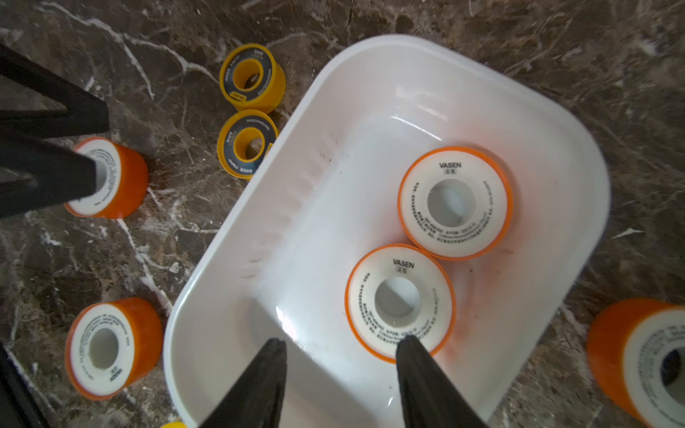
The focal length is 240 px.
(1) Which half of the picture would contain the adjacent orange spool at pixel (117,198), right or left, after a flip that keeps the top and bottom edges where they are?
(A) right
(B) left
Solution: A
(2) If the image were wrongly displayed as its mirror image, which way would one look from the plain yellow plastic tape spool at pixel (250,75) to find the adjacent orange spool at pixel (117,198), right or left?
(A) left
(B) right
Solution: B
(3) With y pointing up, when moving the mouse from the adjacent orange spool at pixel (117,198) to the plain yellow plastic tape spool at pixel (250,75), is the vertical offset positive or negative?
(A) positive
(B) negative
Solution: A
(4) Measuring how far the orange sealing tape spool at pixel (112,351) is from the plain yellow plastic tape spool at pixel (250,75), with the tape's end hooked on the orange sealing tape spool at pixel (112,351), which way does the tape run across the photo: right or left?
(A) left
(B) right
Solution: B
